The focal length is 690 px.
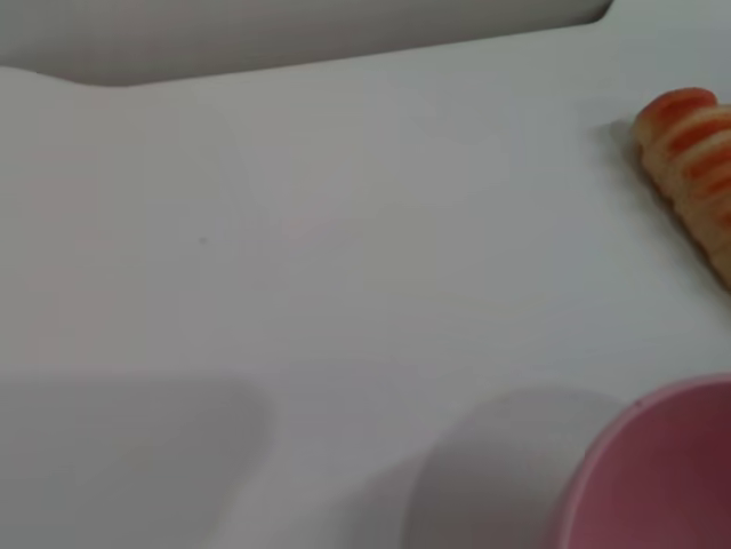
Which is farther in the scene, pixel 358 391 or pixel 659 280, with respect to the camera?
pixel 659 280

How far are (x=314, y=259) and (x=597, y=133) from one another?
0.635 feet

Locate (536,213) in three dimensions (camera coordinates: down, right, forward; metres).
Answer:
(-0.031, 0.087, 0.338)

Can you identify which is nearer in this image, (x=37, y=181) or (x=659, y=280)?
(x=37, y=181)

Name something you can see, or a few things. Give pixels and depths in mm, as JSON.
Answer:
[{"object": "bread", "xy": [688, 154], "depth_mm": 345}]

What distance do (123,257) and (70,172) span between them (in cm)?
4.6

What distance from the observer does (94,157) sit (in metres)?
0.29

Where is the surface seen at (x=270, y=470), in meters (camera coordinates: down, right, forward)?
(0.064, -0.029, 0.233)

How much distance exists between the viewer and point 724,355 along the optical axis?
319 millimetres

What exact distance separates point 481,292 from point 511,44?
0.19m

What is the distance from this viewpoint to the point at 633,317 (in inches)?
12.47

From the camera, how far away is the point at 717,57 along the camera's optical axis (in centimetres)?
46.8

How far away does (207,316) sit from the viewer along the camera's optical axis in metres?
0.26

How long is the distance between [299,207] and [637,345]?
160 mm

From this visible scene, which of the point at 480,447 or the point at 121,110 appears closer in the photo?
the point at 480,447

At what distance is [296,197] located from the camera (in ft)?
1.00

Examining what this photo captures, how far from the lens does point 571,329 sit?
0.995 ft

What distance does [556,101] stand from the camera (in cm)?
39.4
